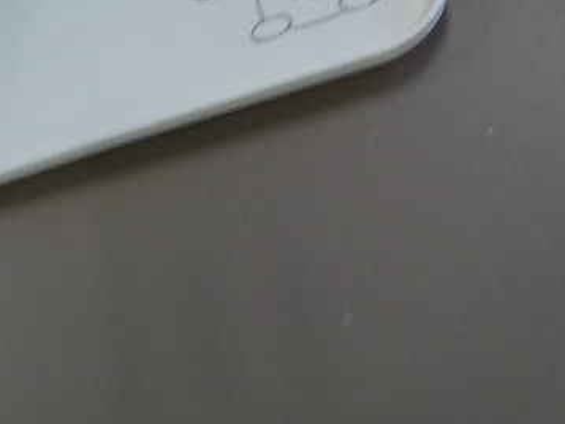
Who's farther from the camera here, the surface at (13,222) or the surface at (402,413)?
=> the surface at (13,222)
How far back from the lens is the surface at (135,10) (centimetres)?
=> about 37.4 cm
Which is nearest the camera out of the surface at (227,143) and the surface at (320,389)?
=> the surface at (320,389)
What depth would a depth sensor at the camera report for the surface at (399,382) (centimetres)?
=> about 25.7 cm
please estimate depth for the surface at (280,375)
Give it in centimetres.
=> about 27.2 cm
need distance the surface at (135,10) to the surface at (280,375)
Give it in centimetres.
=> about 20.5 cm
